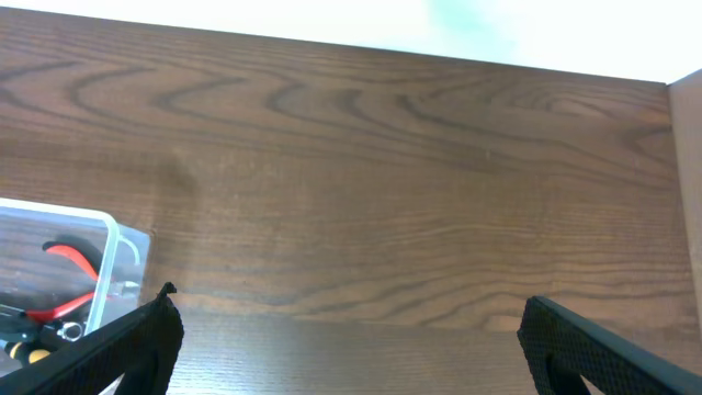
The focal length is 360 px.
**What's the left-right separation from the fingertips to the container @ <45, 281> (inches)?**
13.2 inches left, approximately.

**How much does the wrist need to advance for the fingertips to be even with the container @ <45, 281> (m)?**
Still 0.240 metres.

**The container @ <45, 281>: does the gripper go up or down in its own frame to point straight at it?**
Move the gripper down.

